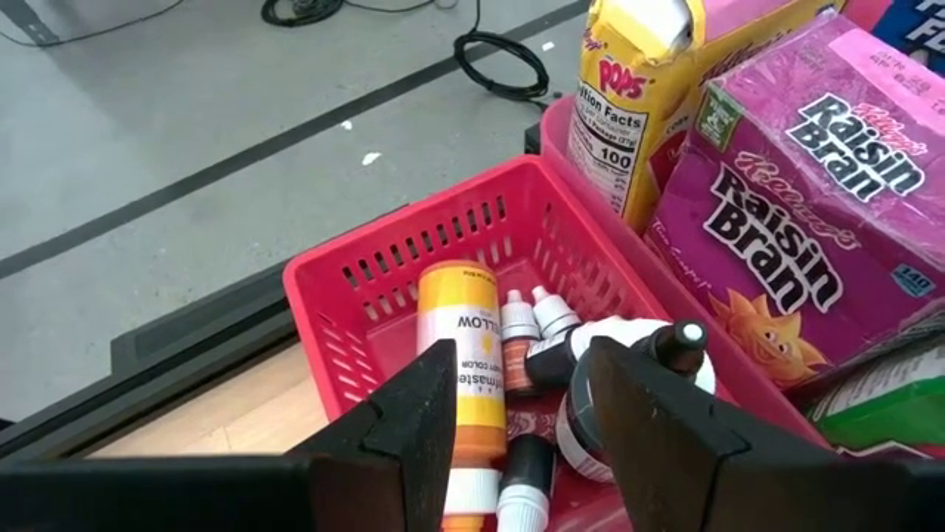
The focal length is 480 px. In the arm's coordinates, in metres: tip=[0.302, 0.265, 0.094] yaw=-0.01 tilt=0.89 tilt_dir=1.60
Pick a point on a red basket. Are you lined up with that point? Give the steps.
Red basket: pixel (368, 281)
Where the gripper would land, going straight down: (514, 429)
Gap right in the picture ≈ -0.059 m
Gap up in the picture ≈ 0.058 m
Picture right, in the arm's axes = (cos(yaw), sin(yaw)) = (cos(-0.01), sin(-0.01)) = (1.000, -0.010)
Picture up, in the arm's axes = (-sin(yaw), cos(yaw)) = (0.010, 1.000)
Move = gap right × picture right + gap up × picture up = -0.059 × (1.000, -0.010) + 0.058 × (0.010, 1.000) = (-0.058, 0.059) m
Goal = tip + move = (0.302, 0.265) + (-0.058, 0.059) = (0.244, 0.324) m
Distance to move = √((-0.058)² + 0.059²) = 0.083 m
Lined up (within 0.02 m)? 0.083 ≥ 0.02, so no
